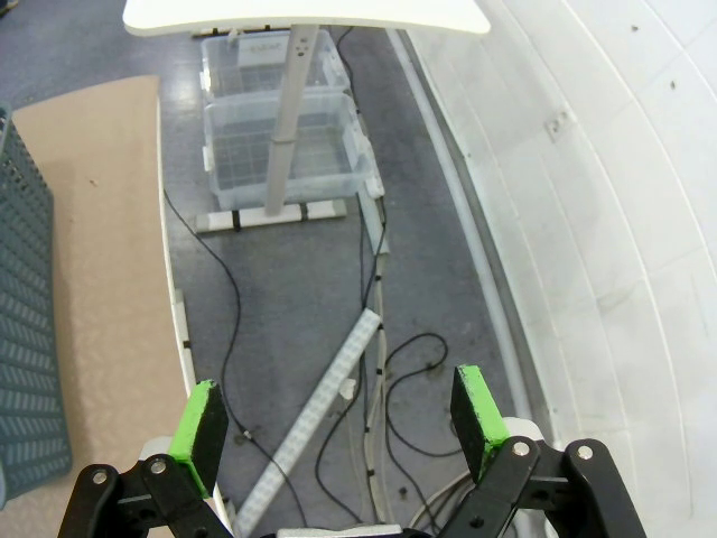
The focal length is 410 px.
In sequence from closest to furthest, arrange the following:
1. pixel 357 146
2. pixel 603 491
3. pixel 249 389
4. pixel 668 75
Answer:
1. pixel 603 491
2. pixel 668 75
3. pixel 249 389
4. pixel 357 146

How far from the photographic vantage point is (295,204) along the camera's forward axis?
1.34 metres

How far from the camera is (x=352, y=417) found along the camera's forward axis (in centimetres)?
117.8

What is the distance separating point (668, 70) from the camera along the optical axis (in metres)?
0.65

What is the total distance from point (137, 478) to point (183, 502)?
1.9 centimetres

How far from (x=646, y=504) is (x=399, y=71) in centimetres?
193.6

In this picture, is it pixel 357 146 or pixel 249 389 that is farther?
pixel 357 146

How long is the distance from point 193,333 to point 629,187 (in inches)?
50.21

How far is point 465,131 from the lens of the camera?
1.47 metres

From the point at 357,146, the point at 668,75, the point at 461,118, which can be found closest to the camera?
the point at 668,75

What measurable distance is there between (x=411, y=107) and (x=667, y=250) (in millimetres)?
1202

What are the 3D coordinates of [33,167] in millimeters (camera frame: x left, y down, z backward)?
(285, -98, -267)

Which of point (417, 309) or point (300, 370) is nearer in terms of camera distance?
point (300, 370)

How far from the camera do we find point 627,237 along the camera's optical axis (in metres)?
0.89

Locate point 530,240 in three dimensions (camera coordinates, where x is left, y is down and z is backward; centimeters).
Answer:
(-56.2, -12.6, -125.2)

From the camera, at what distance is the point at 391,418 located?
1.20 meters

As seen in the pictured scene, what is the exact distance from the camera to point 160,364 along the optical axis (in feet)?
1.01

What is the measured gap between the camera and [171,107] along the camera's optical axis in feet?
4.53

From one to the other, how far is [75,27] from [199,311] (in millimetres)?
1672

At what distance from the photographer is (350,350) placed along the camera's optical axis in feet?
3.96

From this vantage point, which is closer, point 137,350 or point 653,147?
point 137,350

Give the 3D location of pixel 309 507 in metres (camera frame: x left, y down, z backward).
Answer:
(0.142, 0.665, -1.061)

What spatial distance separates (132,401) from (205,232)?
105.1cm
